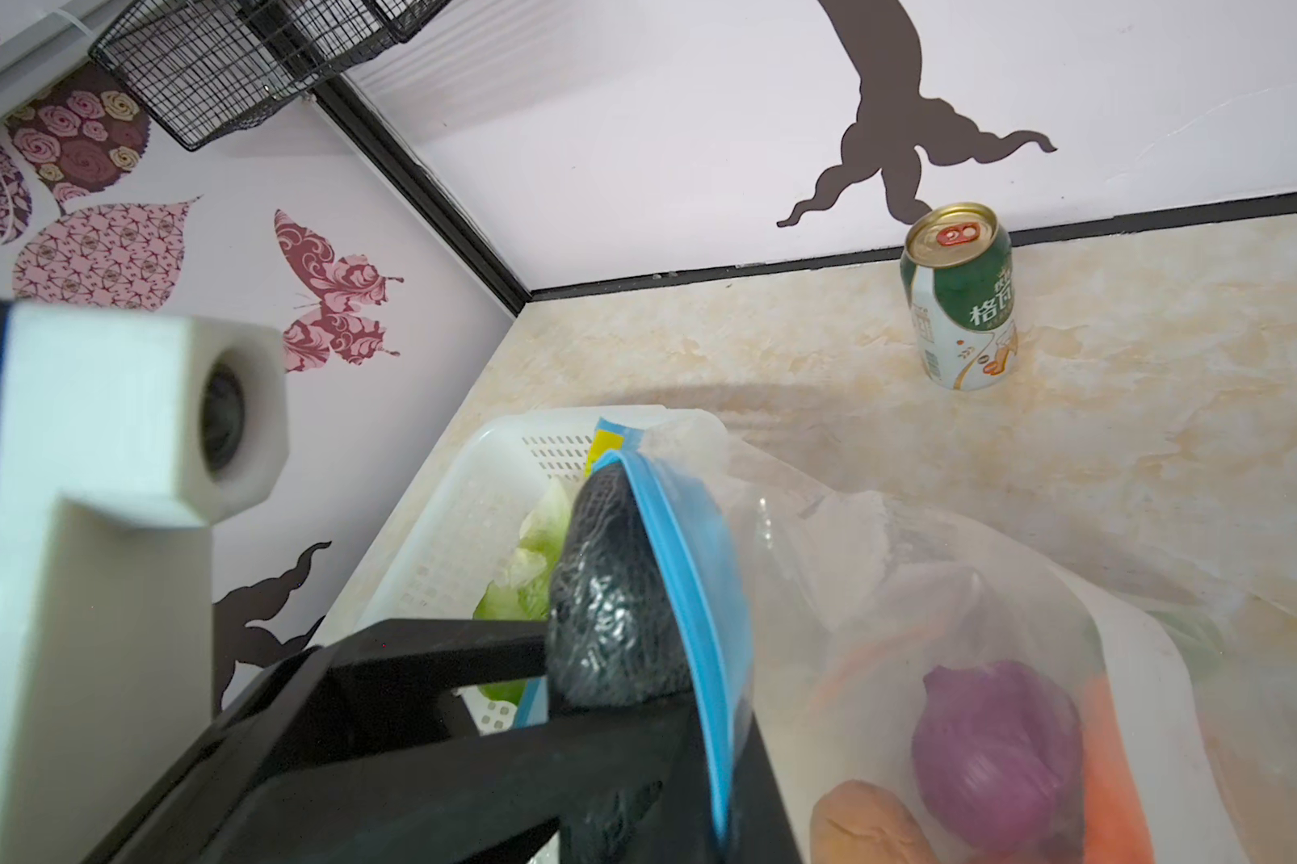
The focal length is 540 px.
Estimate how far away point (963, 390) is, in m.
0.392
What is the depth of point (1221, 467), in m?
0.304
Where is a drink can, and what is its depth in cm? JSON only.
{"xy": [954, 265], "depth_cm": 32.1}
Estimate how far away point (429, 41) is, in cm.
56.0
